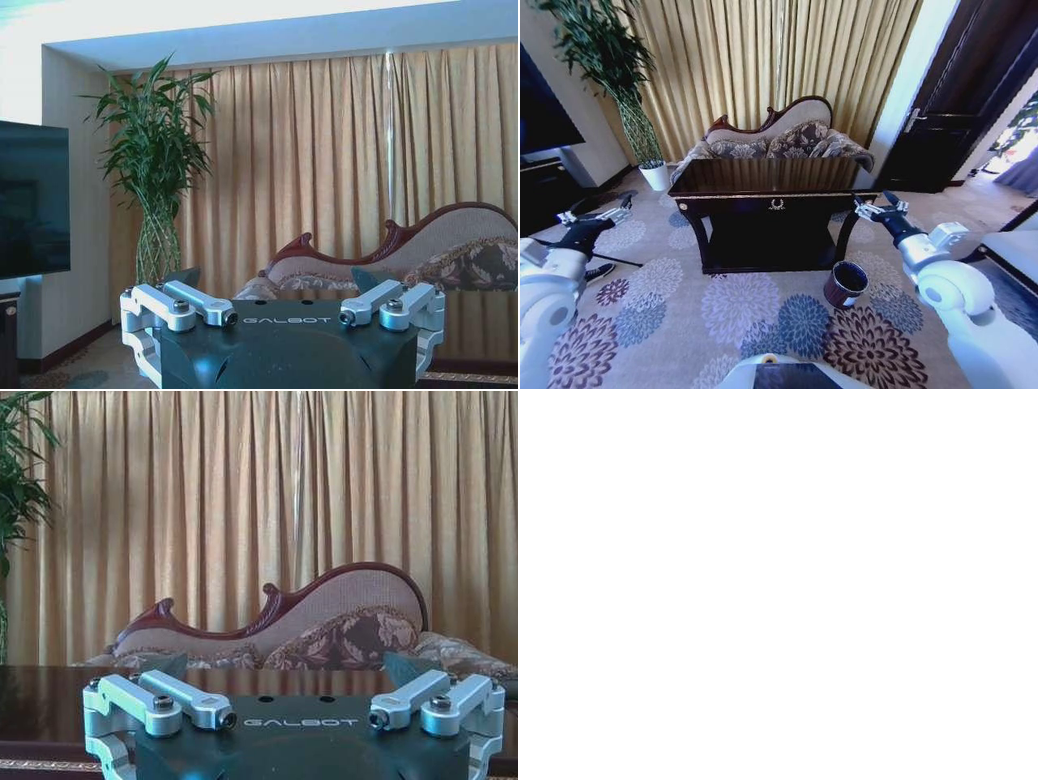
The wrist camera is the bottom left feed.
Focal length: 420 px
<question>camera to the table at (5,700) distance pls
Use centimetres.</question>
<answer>83.4 cm</answer>
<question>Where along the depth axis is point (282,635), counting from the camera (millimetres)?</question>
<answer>2167 mm</answer>
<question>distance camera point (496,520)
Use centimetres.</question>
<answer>263.3 cm</answer>
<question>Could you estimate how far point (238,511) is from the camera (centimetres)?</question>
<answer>274.5 cm</answer>
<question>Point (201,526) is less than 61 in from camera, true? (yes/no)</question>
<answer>no</answer>
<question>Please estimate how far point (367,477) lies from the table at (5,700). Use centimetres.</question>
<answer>241.4 cm</answer>
